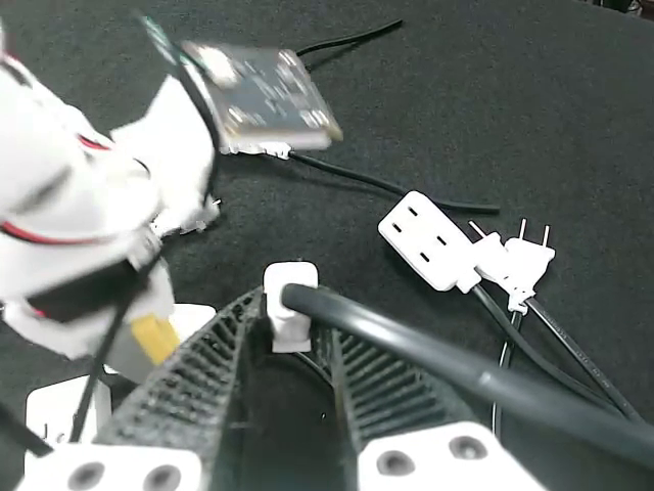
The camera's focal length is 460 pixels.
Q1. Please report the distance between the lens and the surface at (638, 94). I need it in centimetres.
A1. Roughly 31.5 cm.

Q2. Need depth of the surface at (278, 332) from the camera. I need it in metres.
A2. Estimated at 0.129 m.

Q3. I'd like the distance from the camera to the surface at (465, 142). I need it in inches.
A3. Looks like 11.7 in.

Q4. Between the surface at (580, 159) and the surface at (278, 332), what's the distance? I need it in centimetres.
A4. roughly 24.6 cm

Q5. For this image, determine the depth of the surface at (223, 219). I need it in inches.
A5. The depth is 10.7 in.

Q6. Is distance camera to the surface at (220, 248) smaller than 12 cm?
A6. no

